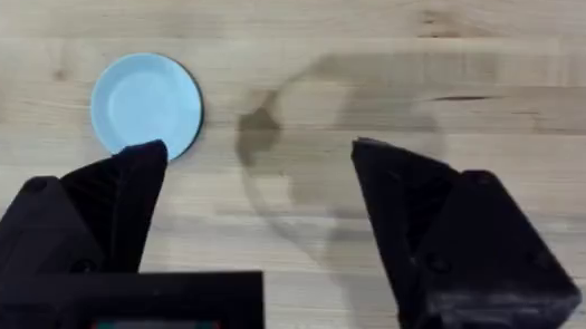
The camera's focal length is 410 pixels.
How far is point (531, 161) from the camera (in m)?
0.391
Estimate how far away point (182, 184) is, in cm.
42.2
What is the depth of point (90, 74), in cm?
42.4
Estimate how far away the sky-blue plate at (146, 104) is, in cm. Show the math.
True size ≈ 11.7 cm
Opposite edges: (91, 98), (203, 111)
Size in pixels = √((203 − 91)² + (111 − 98)²) = 113 px
Depth = focal length × true size ÷ size in pixels = 410 × 11.7 ÷ 113 = 42.5 cm
